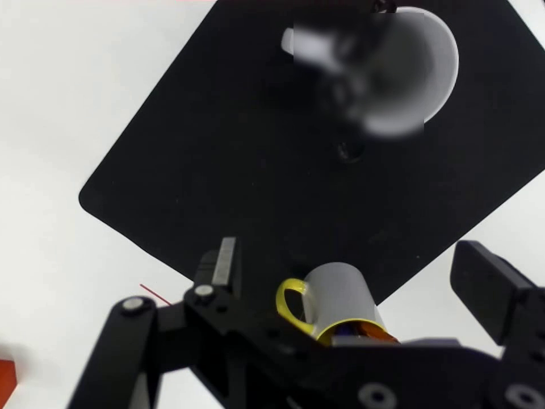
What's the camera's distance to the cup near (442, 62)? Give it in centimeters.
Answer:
29.3 cm
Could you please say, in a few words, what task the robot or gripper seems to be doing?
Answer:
Probably picking up a mug
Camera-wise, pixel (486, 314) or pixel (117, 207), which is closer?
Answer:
pixel (486, 314)
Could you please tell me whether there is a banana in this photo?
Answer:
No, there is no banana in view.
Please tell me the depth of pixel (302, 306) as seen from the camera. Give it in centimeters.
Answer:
49.0 cm
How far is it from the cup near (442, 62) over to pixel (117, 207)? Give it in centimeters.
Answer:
34.6 cm
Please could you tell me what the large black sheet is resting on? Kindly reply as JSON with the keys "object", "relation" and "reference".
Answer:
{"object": "large black sheet", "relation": "on", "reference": "white surface"}
